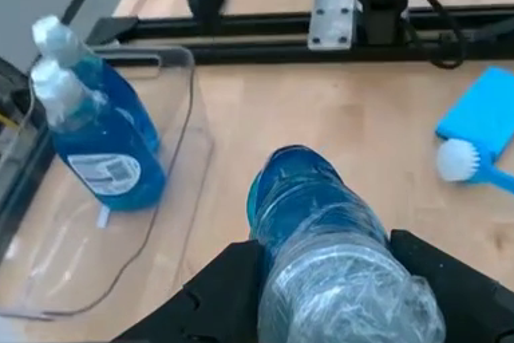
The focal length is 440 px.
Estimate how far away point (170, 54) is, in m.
0.529
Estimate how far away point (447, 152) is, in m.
0.386
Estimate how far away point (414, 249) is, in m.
0.093
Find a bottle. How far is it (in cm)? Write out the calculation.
Pixel: (99, 146)
Opposite edges: (64, 162), (120, 110)
Size in pixels = √((120 − 64)² + (162 − 110)²) = 76 px
Actual size ≈ 6.7 cm
Depth = focal length × actual size / size in pixels = 440 × 6.7 / 76 = 38.8 cm
